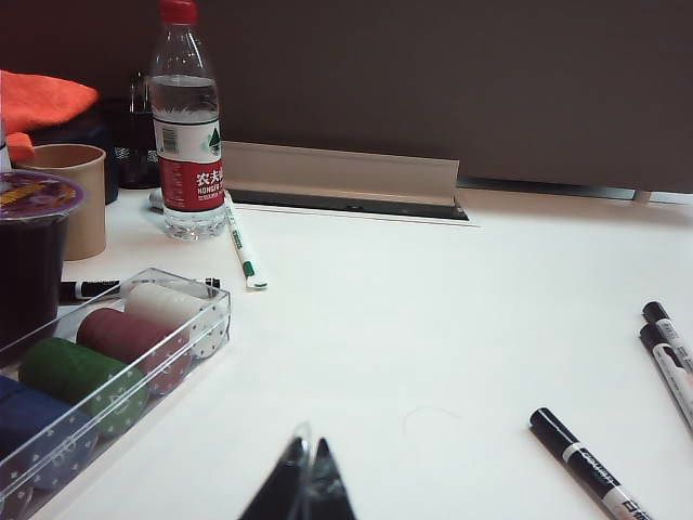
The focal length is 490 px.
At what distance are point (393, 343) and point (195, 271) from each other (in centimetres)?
21.0

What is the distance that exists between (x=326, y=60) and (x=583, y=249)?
16.43 inches

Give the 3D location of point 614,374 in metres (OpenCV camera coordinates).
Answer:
(0.203, 0.089, 0.388)

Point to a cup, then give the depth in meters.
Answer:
(72, 195), 0.321 meters

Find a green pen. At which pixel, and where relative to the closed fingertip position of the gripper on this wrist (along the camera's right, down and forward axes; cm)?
(244,244), offset (-11.0, -5.6, 43.0)

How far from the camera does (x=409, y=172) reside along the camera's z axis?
28.25 inches

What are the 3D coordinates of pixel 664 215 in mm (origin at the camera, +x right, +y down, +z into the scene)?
(467, -70, 749)

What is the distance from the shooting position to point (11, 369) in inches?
11.98

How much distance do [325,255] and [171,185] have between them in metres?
0.173

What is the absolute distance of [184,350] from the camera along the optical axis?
329mm

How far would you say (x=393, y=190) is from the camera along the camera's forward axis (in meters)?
0.728

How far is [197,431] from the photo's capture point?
300 millimetres

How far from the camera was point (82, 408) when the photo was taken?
256 millimetres

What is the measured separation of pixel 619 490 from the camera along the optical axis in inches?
10.89

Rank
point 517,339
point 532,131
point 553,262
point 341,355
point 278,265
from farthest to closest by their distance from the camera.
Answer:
point 532,131, point 553,262, point 278,265, point 517,339, point 341,355

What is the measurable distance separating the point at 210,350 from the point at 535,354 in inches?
10.08

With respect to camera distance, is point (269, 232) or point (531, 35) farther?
point (531, 35)

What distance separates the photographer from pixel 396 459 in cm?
29.4

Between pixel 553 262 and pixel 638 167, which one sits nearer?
pixel 553 262

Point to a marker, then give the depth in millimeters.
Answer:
[589, 467], 289 millimeters
